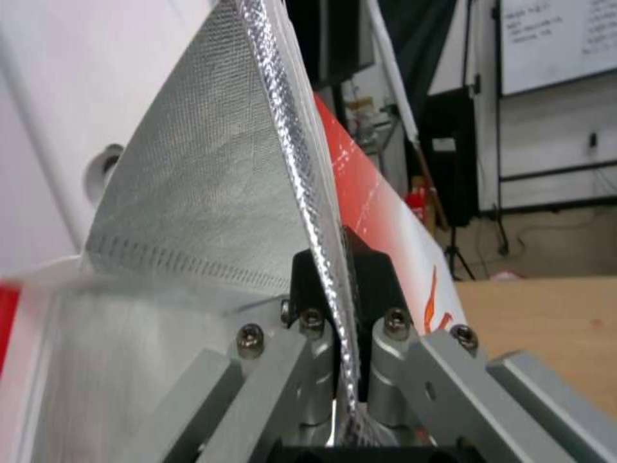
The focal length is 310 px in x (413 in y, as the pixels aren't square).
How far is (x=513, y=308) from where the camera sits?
2.064 feet

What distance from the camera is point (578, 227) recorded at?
216.4 centimetres

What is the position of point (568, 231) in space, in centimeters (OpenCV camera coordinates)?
(181.3, -1.3, 215.4)

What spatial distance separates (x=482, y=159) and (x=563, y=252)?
71.0cm

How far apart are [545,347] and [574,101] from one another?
7.312ft

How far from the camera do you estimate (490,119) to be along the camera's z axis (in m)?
2.26

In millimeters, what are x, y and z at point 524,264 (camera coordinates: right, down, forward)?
(1384, 151, 1989)

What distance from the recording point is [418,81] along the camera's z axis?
42.93 inches

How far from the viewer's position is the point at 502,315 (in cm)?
62.2

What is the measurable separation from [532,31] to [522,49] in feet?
0.27

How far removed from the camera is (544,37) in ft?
5.93

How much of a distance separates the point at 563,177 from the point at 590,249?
478mm

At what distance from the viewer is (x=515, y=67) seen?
6.224 ft

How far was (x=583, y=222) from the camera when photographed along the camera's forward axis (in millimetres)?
2192

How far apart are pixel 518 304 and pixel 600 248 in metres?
1.92

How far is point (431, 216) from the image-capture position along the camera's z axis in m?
2.36

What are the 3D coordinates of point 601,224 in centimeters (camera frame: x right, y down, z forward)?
(202.4, -5.0, 213.5)

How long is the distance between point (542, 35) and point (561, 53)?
136mm
